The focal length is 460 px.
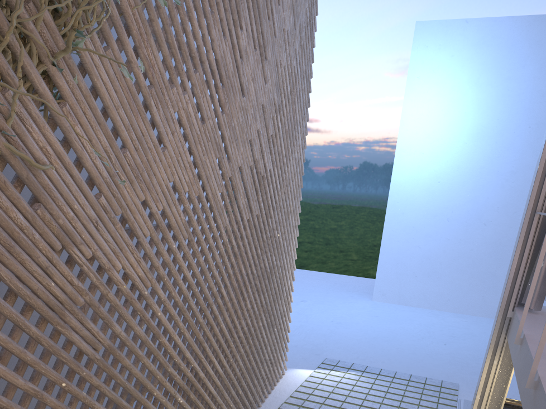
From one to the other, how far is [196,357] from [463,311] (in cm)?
698

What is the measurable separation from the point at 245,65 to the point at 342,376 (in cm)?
322

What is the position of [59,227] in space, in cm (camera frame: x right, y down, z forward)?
(-68, 7, 154)

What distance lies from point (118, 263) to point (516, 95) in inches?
313

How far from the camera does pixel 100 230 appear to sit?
1742mm

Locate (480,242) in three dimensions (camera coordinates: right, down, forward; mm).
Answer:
(3585, 633, 8334)

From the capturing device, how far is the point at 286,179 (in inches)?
168

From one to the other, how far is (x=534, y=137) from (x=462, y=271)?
2199 mm

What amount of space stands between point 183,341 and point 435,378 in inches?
144

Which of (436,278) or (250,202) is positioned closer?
(250,202)

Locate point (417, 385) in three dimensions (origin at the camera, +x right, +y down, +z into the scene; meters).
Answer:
(1.60, 1.87, 4.74)

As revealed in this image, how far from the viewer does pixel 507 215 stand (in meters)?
8.21

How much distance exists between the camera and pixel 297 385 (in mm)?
4565

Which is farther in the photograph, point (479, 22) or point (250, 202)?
point (479, 22)

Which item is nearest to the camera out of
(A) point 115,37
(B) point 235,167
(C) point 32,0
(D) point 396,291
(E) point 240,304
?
(C) point 32,0

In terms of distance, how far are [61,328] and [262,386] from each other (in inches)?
112

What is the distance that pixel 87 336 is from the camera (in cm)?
163

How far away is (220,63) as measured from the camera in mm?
2788

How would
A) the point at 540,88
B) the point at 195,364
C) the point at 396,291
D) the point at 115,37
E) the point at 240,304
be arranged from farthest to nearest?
the point at 396,291 > the point at 540,88 > the point at 115,37 > the point at 240,304 > the point at 195,364

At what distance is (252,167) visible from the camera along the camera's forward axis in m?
3.38

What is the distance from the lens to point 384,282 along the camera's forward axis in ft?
29.3

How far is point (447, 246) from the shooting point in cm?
853

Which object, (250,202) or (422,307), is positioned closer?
(250,202)
